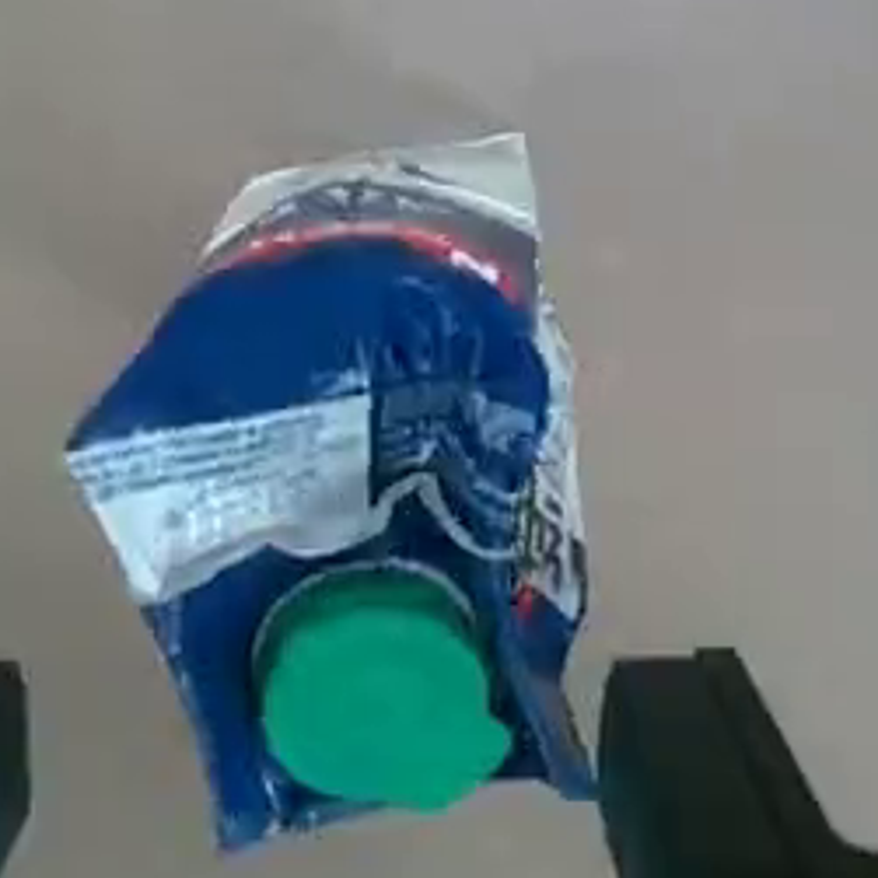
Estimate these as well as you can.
Q: For a 1 cm opening, is the green cap narrow enough? Reply YES or NO.
A: NO
